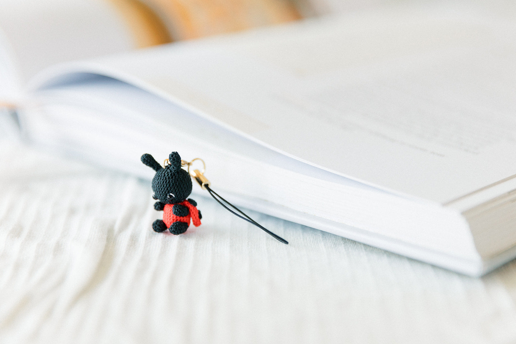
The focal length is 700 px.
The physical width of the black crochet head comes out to 0.6 in.
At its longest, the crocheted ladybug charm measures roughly 1.2 in.
